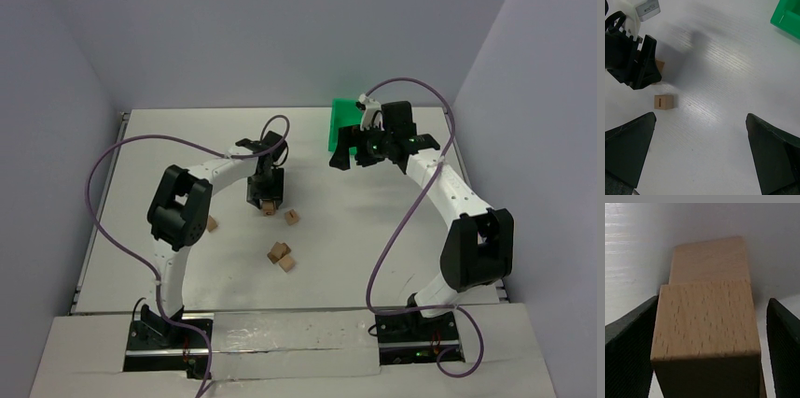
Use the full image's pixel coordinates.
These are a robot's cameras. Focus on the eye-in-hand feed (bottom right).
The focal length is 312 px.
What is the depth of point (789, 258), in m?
0.137
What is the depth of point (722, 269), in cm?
11.5
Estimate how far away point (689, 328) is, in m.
0.088
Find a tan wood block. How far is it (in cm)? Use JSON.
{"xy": [706, 321], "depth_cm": 8.9}
